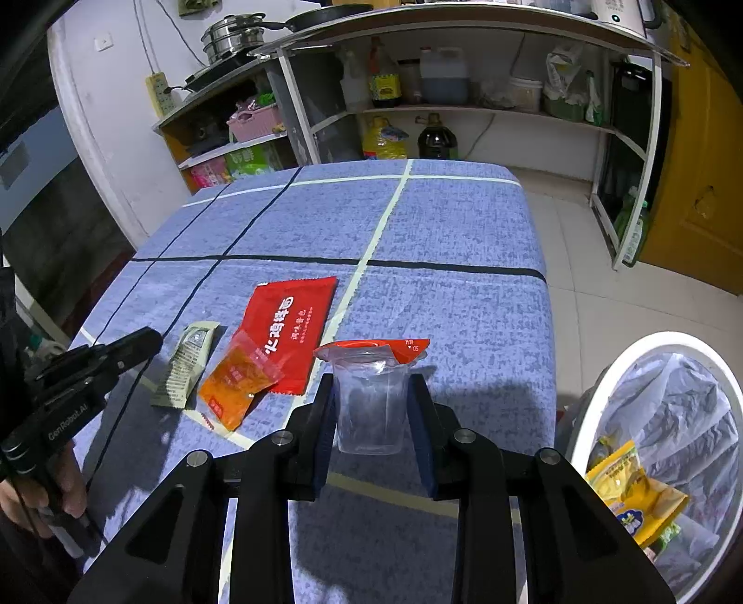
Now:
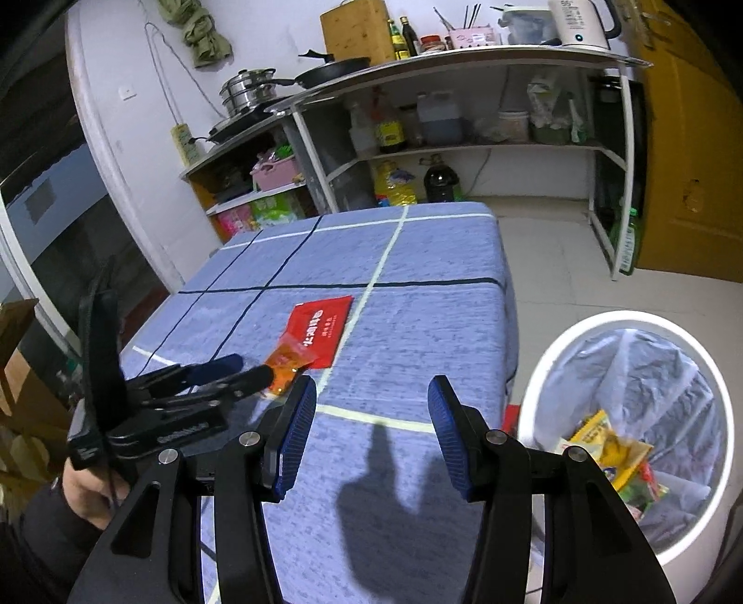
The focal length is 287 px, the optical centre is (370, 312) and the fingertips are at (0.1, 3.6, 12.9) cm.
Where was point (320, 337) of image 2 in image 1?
[288, 341]
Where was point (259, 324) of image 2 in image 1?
[209, 310]
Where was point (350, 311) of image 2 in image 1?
[334, 301]
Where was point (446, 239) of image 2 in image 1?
[466, 207]
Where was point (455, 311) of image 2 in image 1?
[491, 317]
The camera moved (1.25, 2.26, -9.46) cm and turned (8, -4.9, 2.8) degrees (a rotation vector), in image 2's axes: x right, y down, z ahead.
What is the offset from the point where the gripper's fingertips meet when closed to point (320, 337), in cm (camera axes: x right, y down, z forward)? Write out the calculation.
Same point in image 1: (288, 341)
Lens distortion: small
With the camera's turn undone = (288, 341) rotated by (-8, 4.9, -2.8) degrees = (315, 385)
Shift in y = 385 - 337 = 48 px
Pixels from centre = 385 - 312 = 73 px
Depth = (focal length * move down - pixels from centre * move ahead) / shift = (287 * 2.26 - 73 * (-9.46)) / 48 = (648.62 - (-690.58)) / 48 = 1339.2 / 48 = 27.9 cm
Right of the camera = (x - centre x) * depth / focal length = (320 - 370) * 27.9 / 287 = -4.9 cm
Down from the camera = (y - centre y) * depth / focal length = (337 - 312) * 27.9 / 287 = 2.4 cm
Offset = (right, down, depth) - fingertips = (-4.9, 2.4, 27.9) - (0.1, 3.6, 12.9) = (-5.0, -1.2, 15.0) cm
Between the fingers? no
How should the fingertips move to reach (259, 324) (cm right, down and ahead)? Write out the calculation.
Same point in image 1: (209, 310)
Lens distortion: noticeable, but triangulation still works here
With the camera's turn undone = (209, 310) rotated by (-8, 4.9, -2.8) degrees = (239, 357)
Shift in y = 357 - 324 = 33 px
Pixels from centre = 357 - 312 = 45 px
Depth = (focal length * move down - pixels from centre * move ahead) / shift = (287 * 2.26 - 45 * (-9.46)) / 33 = (648.62 - (-425.7)) / 33 = 1074.32 / 33 = 32.6 cm
Right of the camera ~ -13.4 cm
Down from the camera ~ 1.4 cm
Offset = (right, down, depth) - fingertips = (-13.4, 1.4, 32.6) - (0.1, 3.6, 12.9) = (-13.5, -2.2, 19.7) cm
Between the fingers? no
